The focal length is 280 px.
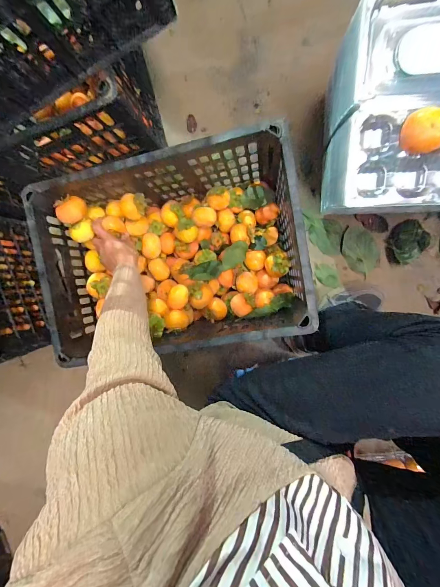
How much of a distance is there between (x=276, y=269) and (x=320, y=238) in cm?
17.3

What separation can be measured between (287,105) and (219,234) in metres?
0.36

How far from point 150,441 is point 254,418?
0.794 ft

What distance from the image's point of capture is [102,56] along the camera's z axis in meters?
0.47

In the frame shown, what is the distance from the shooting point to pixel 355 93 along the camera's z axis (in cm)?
44.3

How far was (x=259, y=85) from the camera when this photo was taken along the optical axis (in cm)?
70.6

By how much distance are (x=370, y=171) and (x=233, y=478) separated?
49.4 centimetres

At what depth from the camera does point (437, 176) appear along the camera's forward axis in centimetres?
45.4

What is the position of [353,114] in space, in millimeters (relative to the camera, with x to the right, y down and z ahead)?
(210, -282, 448)

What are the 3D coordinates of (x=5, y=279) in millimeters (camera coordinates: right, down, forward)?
(-503, -32, 669)

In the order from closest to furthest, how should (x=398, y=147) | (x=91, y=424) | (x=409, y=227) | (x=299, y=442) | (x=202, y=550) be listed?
(x=202, y=550) → (x=91, y=424) → (x=299, y=442) → (x=398, y=147) → (x=409, y=227)

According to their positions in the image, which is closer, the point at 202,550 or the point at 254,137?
the point at 202,550

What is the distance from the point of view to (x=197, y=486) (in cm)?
19.1

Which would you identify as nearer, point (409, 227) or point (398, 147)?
point (398, 147)

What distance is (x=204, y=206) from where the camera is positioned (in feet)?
2.15

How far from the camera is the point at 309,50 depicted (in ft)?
2.27

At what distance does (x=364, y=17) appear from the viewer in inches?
16.04

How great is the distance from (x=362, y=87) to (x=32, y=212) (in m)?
0.60

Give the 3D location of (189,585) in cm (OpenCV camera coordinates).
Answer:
(-1.7, 16.0, 15.6)

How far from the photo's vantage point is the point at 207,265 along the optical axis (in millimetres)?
673

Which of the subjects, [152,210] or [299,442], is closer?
[299,442]

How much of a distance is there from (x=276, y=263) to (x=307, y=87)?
0.45 meters

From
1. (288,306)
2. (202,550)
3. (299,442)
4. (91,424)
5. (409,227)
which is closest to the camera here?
(202,550)
